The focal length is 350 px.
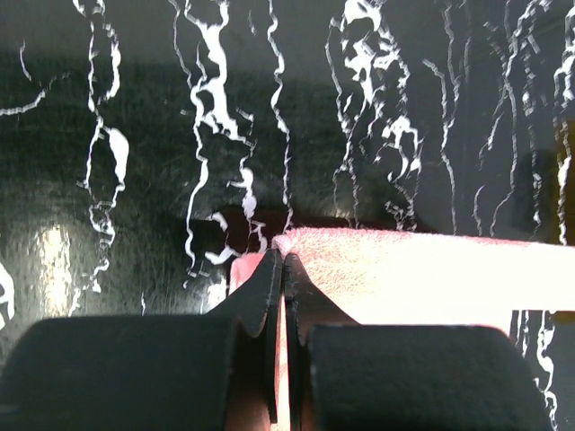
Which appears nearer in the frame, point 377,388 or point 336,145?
point 377,388

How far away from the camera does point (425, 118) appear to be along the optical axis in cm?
25.5

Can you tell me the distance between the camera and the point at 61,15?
16.6cm

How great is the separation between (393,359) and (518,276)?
20.9 cm

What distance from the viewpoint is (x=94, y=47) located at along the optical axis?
0.565ft

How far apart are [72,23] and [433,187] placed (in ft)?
0.80

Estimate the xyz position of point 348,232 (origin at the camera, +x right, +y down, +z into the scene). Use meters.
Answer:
(0.028, 0.006, 0.167)

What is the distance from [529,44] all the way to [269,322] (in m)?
0.34

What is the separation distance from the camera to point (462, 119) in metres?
0.27

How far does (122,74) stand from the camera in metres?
0.18

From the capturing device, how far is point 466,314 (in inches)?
7.90

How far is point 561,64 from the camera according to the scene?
308 mm

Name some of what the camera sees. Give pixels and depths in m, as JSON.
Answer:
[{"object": "pink cloth", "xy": [404, 269], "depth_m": 0.179}]

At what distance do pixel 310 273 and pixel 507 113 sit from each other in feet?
0.78

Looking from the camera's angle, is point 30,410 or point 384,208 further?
point 384,208

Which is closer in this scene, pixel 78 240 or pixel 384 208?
pixel 78 240

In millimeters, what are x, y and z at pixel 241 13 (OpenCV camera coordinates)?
(-27, -117, 198)

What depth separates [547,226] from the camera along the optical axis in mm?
319
